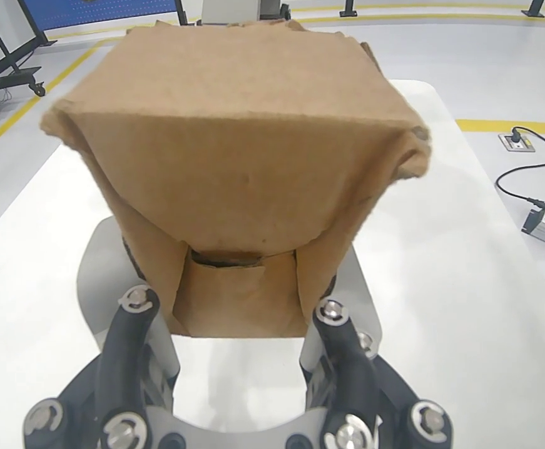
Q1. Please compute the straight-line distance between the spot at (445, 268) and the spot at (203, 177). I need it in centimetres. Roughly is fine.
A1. 30 centimetres

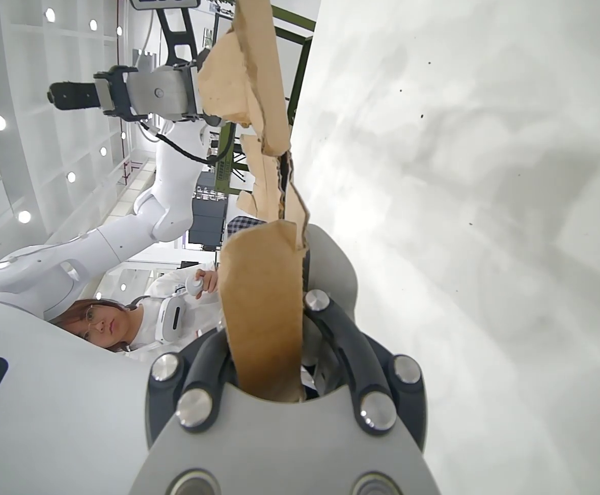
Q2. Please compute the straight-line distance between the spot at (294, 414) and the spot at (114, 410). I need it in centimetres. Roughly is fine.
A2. 40 centimetres

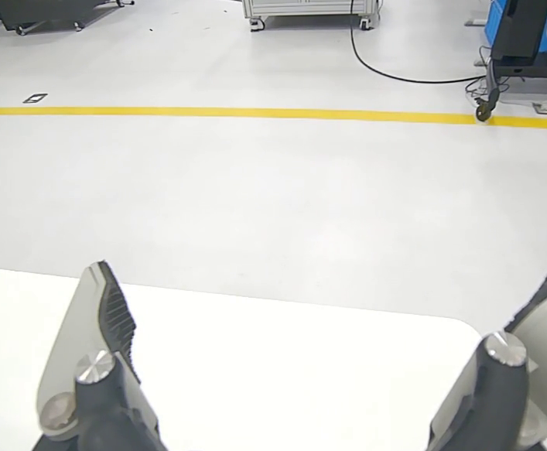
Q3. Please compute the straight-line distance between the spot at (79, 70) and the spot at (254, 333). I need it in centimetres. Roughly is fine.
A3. 286 centimetres

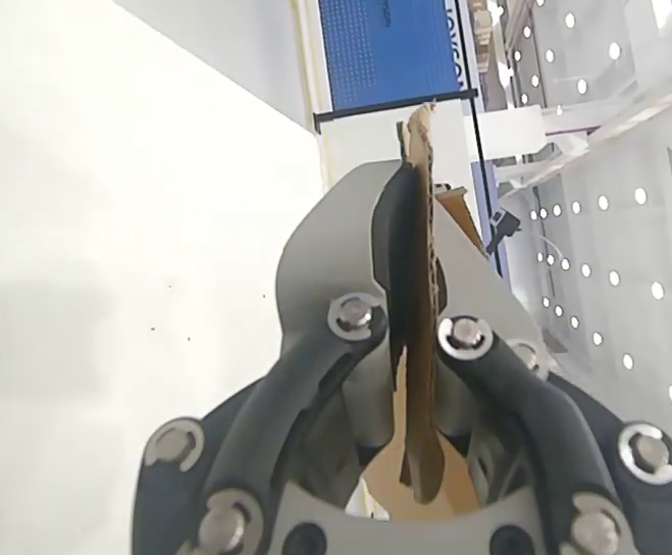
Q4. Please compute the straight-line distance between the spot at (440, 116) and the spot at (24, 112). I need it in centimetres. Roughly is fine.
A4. 324 centimetres

